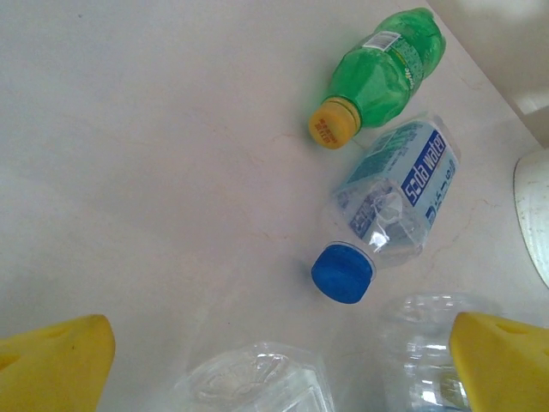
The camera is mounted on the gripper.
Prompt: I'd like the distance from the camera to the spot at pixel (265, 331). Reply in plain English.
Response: Along the camera's viewing axis, the spot at pixel (265, 331) is 188 millimeters out.

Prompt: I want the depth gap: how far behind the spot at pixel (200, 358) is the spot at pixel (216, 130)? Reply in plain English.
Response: The front-to-back separation from the spot at pixel (200, 358) back to the spot at pixel (216, 130) is 36 millimeters.

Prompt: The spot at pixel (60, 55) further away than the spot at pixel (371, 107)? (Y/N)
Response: N

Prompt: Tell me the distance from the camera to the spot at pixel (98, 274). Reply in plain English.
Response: The depth of the spot at pixel (98, 274) is 146 millimeters.

